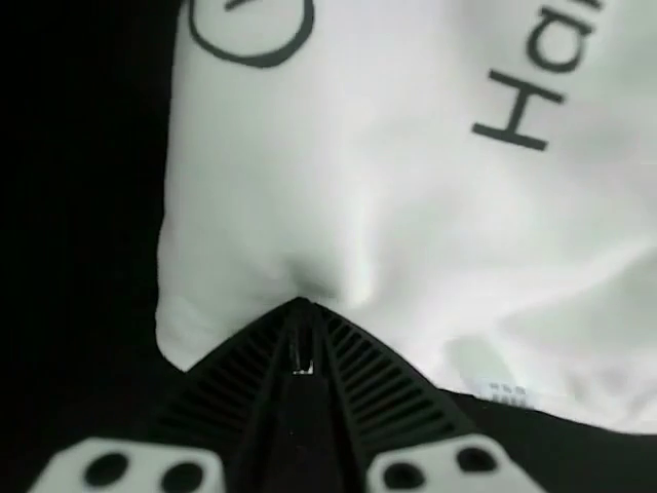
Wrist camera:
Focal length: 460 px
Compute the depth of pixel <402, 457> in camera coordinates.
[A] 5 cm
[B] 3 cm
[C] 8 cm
C
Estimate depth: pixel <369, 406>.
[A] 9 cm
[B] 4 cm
A
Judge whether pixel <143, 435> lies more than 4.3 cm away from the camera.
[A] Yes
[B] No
A
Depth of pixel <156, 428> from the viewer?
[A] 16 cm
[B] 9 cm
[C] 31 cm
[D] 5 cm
B
